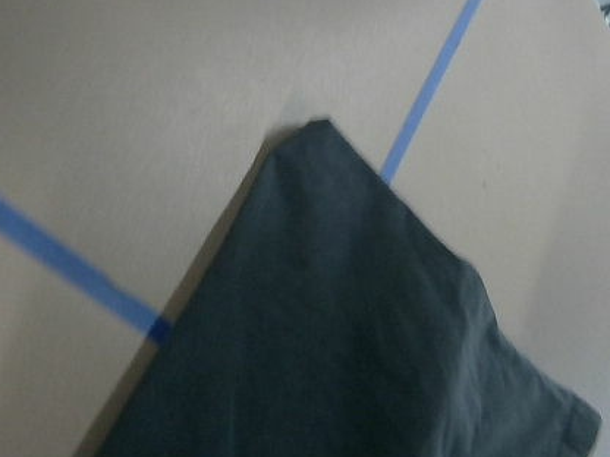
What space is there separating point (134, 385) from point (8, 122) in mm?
111

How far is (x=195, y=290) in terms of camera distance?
0.295 metres

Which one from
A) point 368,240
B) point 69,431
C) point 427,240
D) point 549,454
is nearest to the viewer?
point 69,431

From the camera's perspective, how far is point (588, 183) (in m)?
0.510

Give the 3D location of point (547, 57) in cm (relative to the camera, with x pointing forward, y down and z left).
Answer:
(47.8, -12.3, -17.5)

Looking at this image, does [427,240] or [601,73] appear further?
[601,73]

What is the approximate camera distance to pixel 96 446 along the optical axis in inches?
10.56

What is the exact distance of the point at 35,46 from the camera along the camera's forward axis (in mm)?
257

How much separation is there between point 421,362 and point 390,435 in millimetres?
41

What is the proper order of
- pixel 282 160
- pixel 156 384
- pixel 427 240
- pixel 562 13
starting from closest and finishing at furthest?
1. pixel 156 384
2. pixel 282 160
3. pixel 427 240
4. pixel 562 13

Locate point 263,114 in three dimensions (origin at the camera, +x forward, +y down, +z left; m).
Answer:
(0.319, -0.053, 0.019)

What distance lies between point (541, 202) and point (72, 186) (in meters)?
0.324

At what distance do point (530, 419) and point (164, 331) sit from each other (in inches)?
10.45

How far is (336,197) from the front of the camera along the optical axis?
1.132ft

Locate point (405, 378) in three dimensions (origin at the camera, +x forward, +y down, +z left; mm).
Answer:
(361, 79, -53)

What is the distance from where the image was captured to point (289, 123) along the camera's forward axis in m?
0.329

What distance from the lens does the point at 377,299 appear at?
1.168 feet

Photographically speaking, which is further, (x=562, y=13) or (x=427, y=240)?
(x=562, y=13)

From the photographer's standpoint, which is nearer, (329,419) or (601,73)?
(329,419)

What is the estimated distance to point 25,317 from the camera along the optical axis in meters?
0.253

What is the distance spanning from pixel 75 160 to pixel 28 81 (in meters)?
0.033

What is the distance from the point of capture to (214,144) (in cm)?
30.3

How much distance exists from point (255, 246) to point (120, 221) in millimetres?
64
